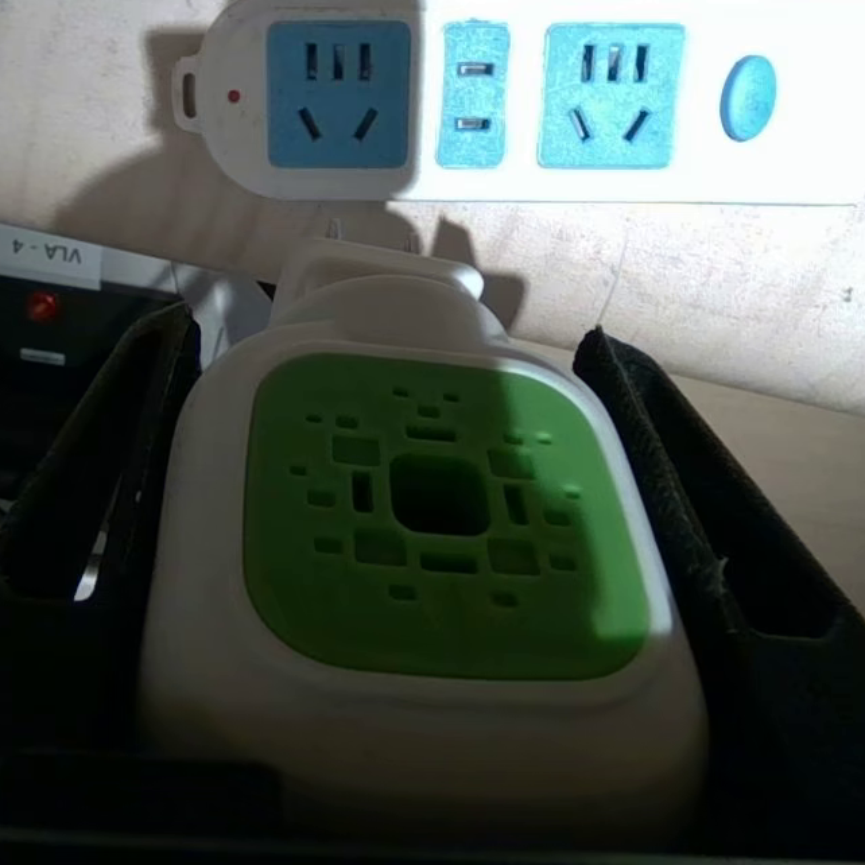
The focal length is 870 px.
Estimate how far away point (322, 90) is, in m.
0.20
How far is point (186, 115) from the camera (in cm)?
22.9
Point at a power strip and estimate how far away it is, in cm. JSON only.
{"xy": [364, 92], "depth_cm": 20.3}
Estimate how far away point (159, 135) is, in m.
0.24
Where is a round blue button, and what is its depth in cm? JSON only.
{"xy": [748, 92], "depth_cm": 20.3}
